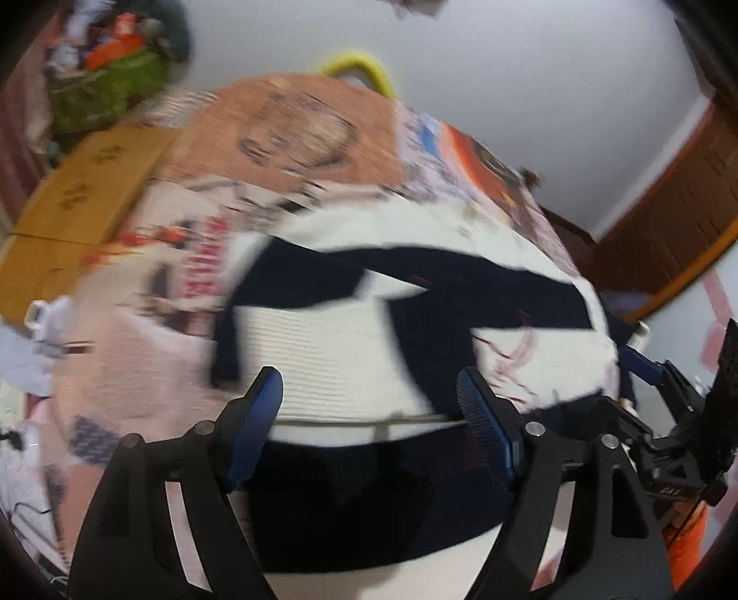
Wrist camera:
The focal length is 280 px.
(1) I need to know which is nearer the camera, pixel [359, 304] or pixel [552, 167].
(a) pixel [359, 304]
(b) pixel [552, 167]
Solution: (a) pixel [359, 304]
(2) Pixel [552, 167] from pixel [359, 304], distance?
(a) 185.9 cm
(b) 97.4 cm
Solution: (a) 185.9 cm
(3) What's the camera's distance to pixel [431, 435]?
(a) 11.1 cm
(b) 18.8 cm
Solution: (b) 18.8 cm
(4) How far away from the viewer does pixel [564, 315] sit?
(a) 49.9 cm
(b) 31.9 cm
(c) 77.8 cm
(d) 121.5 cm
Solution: (b) 31.9 cm
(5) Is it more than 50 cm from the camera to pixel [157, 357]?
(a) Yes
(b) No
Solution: (b) No
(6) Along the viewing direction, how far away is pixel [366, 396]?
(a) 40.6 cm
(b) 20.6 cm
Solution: (b) 20.6 cm
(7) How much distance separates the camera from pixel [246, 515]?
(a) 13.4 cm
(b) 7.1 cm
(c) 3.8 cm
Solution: (a) 13.4 cm
